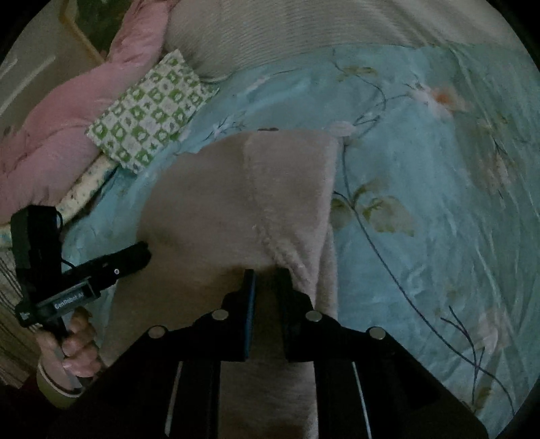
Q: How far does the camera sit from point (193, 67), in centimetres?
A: 48.7 centimetres
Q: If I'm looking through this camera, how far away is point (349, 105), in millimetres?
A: 236 millimetres
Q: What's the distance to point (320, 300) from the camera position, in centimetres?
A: 11.4 centimetres
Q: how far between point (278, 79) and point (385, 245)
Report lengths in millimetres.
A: 390 millimetres
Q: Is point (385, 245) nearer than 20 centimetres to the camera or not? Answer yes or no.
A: Yes
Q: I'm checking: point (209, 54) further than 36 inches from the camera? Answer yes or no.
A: No
